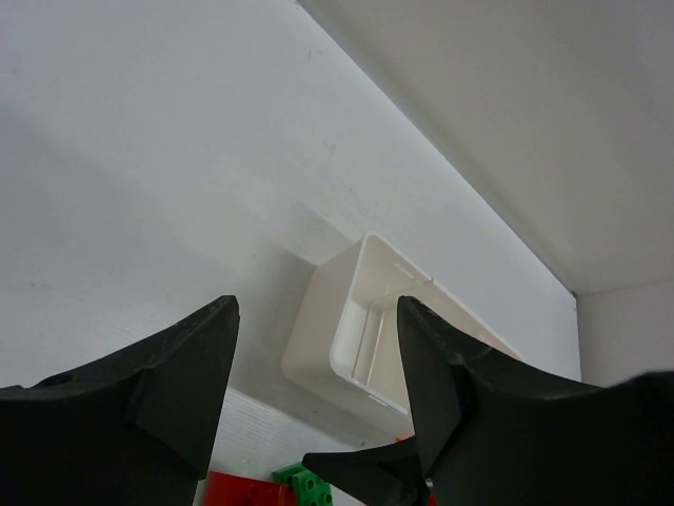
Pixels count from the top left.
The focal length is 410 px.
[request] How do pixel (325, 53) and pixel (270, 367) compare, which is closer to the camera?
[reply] Of pixel (270, 367) and pixel (325, 53), the one nearer the lens is pixel (270, 367).
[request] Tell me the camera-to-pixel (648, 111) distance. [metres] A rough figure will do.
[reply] The distance from the camera to pixel (648, 111) is 0.58 m.
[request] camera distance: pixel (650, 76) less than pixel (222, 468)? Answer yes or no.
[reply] No
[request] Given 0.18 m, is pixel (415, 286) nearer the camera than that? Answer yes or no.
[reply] No
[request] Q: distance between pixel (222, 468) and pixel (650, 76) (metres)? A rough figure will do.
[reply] In the real scene, pixel (222, 468) and pixel (650, 76) are separated by 0.69 m, point to point.
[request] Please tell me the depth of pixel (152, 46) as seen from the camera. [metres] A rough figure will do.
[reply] Pixel (152, 46) is at a depth of 0.39 m.
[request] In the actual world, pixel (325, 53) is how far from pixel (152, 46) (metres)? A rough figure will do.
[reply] Going straight from pixel (325, 53) to pixel (152, 46) covers 0.25 m.
